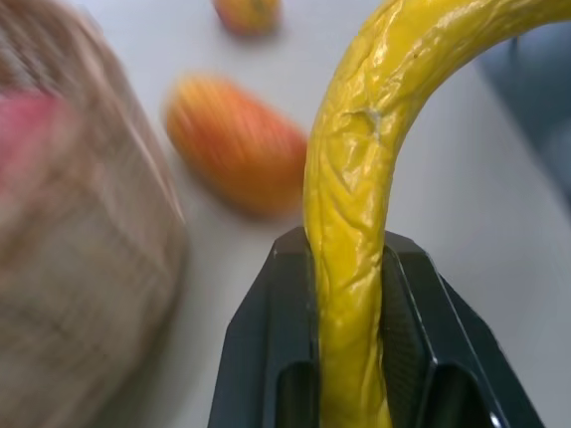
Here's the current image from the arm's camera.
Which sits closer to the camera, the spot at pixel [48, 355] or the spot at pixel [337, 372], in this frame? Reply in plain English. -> Of the spot at pixel [48, 355] and the spot at pixel [337, 372], the shallower in depth is the spot at pixel [337, 372].
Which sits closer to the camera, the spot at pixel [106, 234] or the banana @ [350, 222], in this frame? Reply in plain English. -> Of the spot at pixel [106, 234] and the banana @ [350, 222], the shallower in depth is the banana @ [350, 222].
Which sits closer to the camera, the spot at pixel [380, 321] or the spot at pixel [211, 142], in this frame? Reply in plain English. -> Of the spot at pixel [380, 321] and the spot at pixel [211, 142], the shallower in depth is the spot at pixel [380, 321].
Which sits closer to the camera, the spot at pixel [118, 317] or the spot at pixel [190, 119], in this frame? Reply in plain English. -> Of the spot at pixel [118, 317] and the spot at pixel [190, 119], the shallower in depth is the spot at pixel [118, 317].
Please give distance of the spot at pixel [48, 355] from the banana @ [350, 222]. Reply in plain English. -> Measured in 3D, the distance from the spot at pixel [48, 355] to the banana @ [350, 222] is 4.3 inches.
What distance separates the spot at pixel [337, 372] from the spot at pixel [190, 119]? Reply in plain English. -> From the spot at pixel [337, 372] to the spot at pixel [190, 119] it is 6.9 inches.
